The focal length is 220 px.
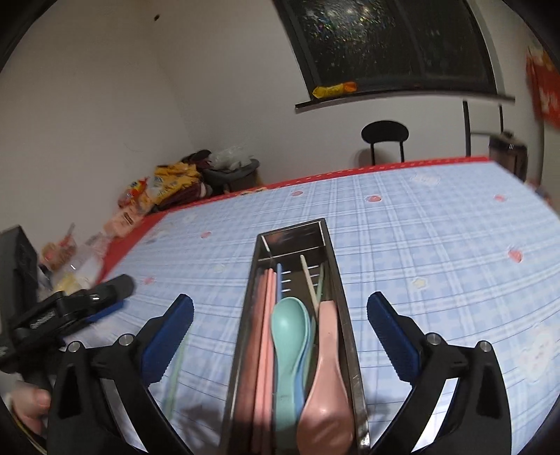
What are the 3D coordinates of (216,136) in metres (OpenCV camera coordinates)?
(-0.412, -0.636, 1.278)

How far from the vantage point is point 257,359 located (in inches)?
6.88

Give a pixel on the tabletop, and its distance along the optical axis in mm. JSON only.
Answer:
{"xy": [438, 245], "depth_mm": 225}

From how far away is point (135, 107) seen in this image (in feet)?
2.882

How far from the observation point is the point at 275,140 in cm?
122.2

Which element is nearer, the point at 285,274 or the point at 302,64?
the point at 285,274

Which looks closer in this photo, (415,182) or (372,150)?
(415,182)

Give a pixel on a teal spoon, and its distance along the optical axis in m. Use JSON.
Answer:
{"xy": [289, 326], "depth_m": 0.189}

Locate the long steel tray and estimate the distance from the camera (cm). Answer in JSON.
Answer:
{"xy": [345, 315], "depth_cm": 15.8}

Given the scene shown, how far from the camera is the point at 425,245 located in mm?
235

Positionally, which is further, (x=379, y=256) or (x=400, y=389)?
(x=379, y=256)

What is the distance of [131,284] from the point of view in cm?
14.0

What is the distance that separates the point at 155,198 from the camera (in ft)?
2.913

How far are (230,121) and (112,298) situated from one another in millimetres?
1334

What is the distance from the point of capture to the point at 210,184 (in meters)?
1.093

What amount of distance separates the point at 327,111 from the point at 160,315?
1.213m

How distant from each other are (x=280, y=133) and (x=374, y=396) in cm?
129.5

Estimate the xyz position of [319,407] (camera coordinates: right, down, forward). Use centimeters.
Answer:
(2.7, 11.8, 10.8)

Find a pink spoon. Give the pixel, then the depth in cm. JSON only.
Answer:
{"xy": [327, 385], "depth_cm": 12.0}

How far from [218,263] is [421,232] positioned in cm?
32.5

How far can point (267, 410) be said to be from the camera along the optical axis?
0.135 m
